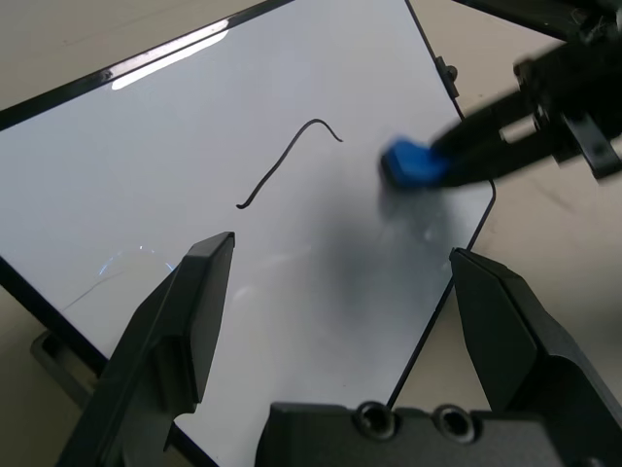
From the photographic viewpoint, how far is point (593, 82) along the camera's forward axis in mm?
186

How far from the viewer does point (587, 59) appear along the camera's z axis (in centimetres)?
19.0

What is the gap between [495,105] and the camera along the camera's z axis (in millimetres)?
234

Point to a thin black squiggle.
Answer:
(273,170)

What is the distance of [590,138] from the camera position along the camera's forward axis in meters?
0.183

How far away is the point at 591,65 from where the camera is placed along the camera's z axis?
188 millimetres

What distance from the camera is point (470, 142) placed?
0.797 ft

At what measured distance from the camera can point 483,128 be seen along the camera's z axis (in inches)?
9.36
